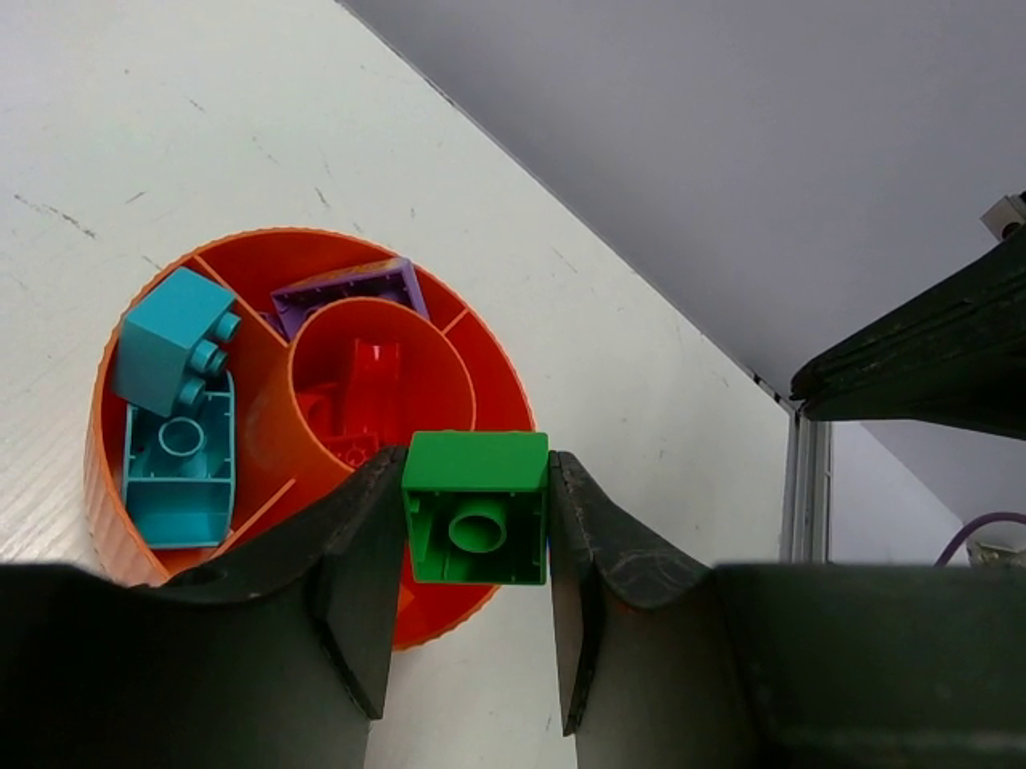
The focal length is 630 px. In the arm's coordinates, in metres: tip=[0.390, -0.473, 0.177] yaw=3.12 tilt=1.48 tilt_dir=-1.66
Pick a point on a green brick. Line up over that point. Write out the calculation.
Green brick: pixel (475, 487)
Going straight down, the gripper lands at: (478, 461)
Error right in the image ≈ -0.008 m
Error up in the image ≈ -0.014 m
Image right, in the arm's axes = (cos(yaw), sin(yaw)) = (cos(3.12), sin(3.12)) = (-1.000, 0.022)
Image up, in the arm's axes = (-sin(yaw), cos(yaw)) = (-0.022, -1.000)
Move = error right × image right + error up × image up = -0.008 × (-1.000, 0.022) + (-0.014) × (-0.022, -1.000) = (0.008, 0.014) m
Goal = tip + move = (0.390, -0.473) + (0.008, 0.014) = (0.398, -0.459) m
Length of the move = √(0.008² + 0.014²) = 0.016 m
Lined up before moving (within 0.02 m)? 0.016 < 0.02, so yes
